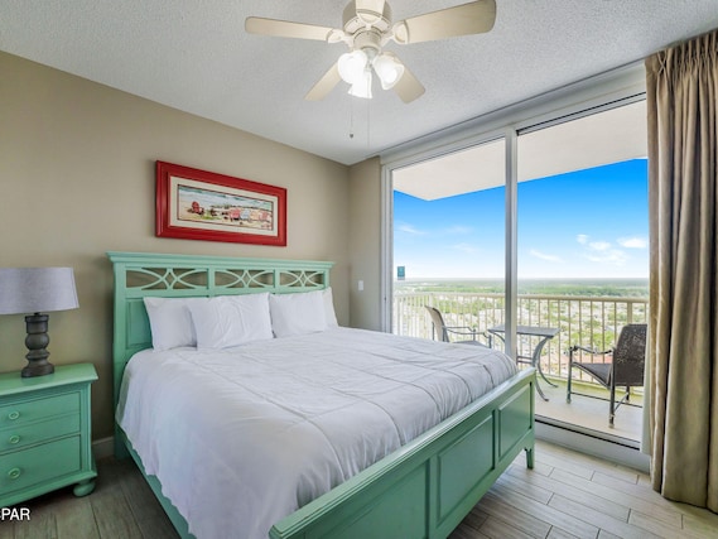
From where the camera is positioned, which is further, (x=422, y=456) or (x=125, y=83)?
(x=125, y=83)

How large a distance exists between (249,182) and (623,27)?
286 cm

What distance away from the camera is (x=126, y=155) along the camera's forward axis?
237cm

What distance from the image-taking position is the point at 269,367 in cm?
179

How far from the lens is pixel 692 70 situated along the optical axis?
78.6 inches

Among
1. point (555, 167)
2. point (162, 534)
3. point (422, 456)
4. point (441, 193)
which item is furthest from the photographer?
point (441, 193)

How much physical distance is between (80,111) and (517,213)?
3.46 meters

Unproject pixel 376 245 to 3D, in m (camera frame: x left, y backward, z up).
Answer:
(-0.20, -3.86, 0.29)

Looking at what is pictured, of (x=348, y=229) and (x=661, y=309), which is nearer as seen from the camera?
(x=661, y=309)

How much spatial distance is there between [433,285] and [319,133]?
276 centimetres

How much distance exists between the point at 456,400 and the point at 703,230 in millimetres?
1745

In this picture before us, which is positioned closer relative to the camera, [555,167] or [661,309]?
[661,309]

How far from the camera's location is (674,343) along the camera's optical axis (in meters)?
1.98

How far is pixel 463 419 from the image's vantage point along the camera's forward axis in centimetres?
150

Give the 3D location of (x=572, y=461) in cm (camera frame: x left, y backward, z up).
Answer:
(-151, -237, -136)

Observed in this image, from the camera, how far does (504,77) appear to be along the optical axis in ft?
7.63

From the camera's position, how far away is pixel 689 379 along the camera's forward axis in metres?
1.95

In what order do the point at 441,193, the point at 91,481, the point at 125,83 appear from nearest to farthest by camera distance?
the point at 91,481, the point at 125,83, the point at 441,193

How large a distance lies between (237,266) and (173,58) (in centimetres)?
161

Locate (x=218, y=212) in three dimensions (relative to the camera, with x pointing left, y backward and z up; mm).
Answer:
(1279, -2864, 517)

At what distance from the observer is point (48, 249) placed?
2028 mm

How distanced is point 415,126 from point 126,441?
3.40 meters

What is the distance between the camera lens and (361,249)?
4.03m
